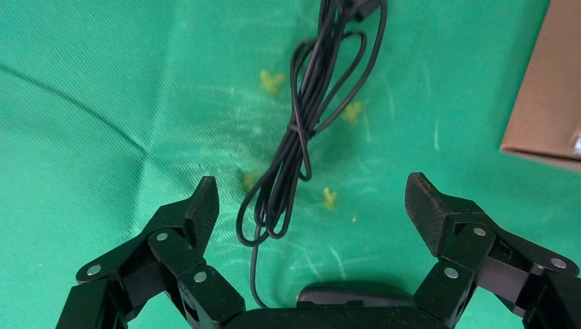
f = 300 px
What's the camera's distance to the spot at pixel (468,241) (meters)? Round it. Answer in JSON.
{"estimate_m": 0.09}
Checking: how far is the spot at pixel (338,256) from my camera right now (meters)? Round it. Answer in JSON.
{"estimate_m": 0.21}
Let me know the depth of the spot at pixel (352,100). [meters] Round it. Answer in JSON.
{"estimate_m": 0.19}
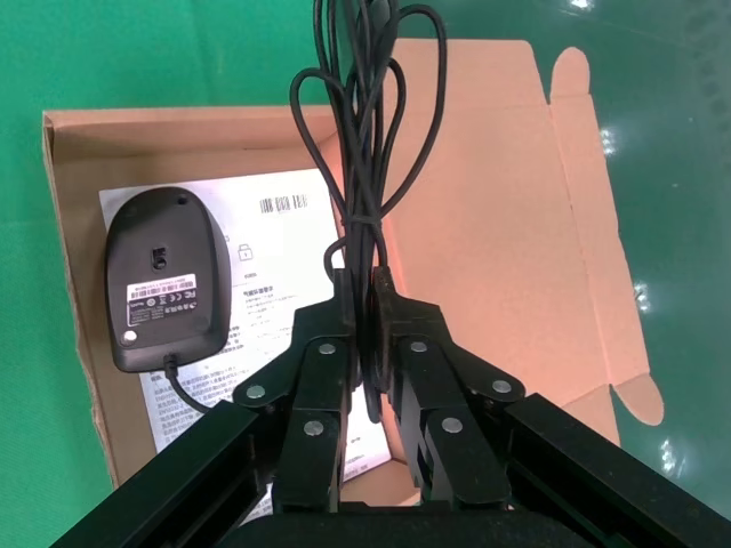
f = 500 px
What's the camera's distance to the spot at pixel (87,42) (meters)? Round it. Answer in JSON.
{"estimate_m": 0.28}
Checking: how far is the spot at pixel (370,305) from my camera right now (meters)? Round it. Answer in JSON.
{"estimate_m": 0.14}
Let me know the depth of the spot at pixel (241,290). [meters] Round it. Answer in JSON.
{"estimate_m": 0.31}
